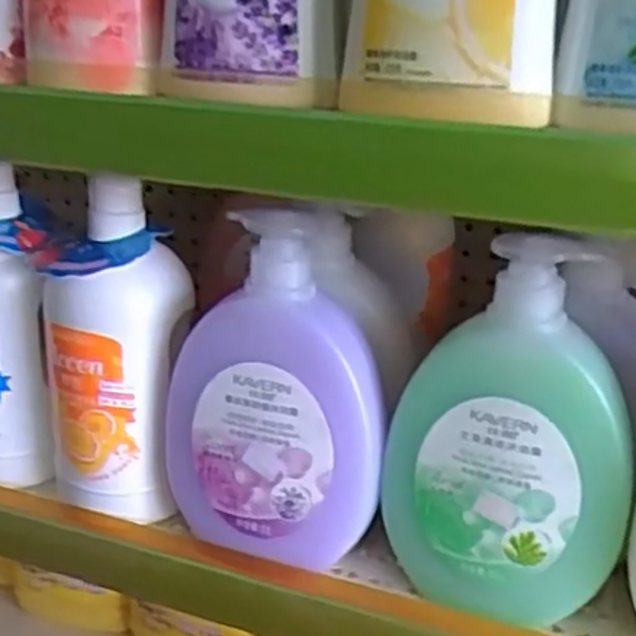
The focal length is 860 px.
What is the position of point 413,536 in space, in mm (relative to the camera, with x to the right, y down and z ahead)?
(57, 132, 518)

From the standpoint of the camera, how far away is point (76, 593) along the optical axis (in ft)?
2.978

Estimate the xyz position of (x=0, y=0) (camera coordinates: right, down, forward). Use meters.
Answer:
(-0.193, -0.193, 0.525)

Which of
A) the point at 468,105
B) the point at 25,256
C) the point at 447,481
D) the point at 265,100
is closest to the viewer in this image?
the point at 468,105

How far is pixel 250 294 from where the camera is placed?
0.496 meters

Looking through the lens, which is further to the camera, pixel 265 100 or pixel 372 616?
pixel 372 616

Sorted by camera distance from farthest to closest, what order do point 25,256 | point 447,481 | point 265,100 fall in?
point 25,256 > point 447,481 > point 265,100

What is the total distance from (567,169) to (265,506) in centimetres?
27.2

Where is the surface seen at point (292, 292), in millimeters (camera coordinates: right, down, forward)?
(-14, -14, 487)

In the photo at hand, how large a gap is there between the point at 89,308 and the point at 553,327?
28.7 centimetres

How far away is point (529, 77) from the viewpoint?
1.448ft

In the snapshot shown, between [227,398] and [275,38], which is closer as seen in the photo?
[275,38]

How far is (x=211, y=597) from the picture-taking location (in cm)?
53.1

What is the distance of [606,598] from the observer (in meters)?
0.512

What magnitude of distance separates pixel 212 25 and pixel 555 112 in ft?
0.587

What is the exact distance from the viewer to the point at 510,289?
0.466 metres

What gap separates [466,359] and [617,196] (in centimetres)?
14.3

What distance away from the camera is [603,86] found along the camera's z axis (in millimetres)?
409

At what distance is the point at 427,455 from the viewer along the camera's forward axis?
1.608 ft

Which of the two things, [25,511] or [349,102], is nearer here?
[349,102]

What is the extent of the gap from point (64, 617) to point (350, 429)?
585 mm

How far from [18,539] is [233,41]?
1.182 feet

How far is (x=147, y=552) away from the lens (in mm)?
555
